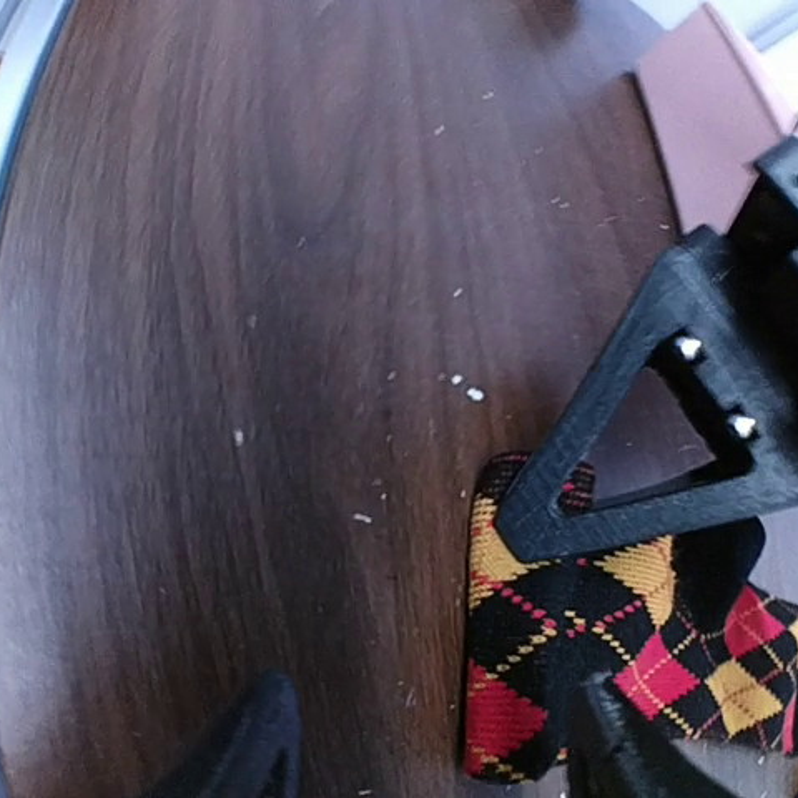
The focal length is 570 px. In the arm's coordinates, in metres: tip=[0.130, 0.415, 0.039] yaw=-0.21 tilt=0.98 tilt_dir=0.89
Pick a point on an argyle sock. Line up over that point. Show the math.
Argyle sock: at (719, 660)
Spot straight below the gripper: (362, 686)
Error right in the picture ~ 0.145 m
Error up in the picture ~ -0.008 m (measured in the arm's xy plane; from this camera angle, the point appears above the landing spot)
Picture right, in the arm's axes = (cos(yaw), sin(yaw)) = (cos(-0.21), sin(-0.21)) = (0.978, -0.208)
Picture up, in the arm's axes = (-sin(yaw), cos(yaw)) = (0.208, 0.978)
Move = error right * picture right + error up * picture up = 0.145 * (0.978, -0.208) + (-0.008) * (0.208, 0.978) = (0.140, -0.038) m
New position = tip + move = (0.130, 0.415) + (0.140, -0.038) = (0.270, 0.377) m
Distance to move = sqrt(0.140**2 + (-0.038)**2) = 0.145 m
Lined up before moving (within 0.02 m)? 0.145 >= 0.02, so no
